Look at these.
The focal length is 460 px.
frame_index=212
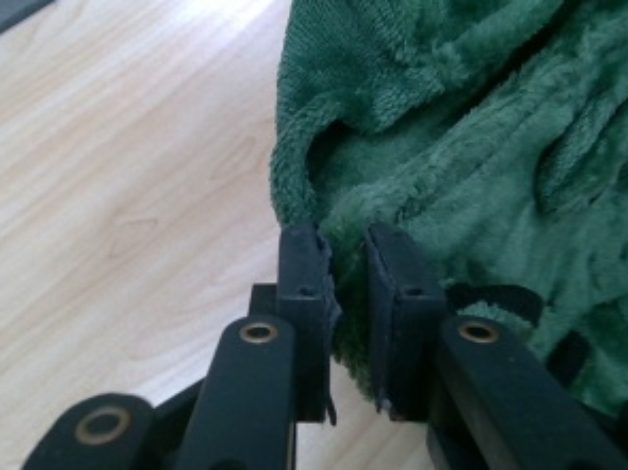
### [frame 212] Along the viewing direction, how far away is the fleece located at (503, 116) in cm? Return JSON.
{"result_cm": 10.2}

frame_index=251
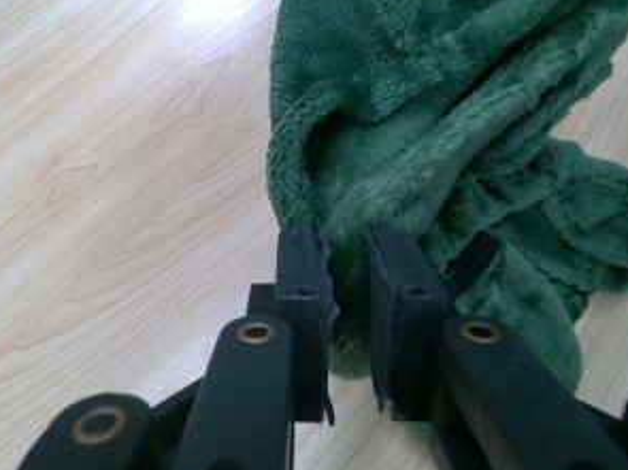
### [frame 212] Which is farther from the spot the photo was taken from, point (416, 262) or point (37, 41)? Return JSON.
{"result": "point (37, 41)"}

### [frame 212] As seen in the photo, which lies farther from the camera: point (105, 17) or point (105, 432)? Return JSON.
{"result": "point (105, 17)"}

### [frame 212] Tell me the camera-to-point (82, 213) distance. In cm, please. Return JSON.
{"result_cm": 24.9}

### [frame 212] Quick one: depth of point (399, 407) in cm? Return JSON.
{"result_cm": 8.1}

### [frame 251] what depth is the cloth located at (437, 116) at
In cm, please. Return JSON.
{"result_cm": 10.0}

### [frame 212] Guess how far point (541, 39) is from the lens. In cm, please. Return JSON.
{"result_cm": 11.5}

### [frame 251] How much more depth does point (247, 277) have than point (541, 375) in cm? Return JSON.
{"result_cm": 15.4}

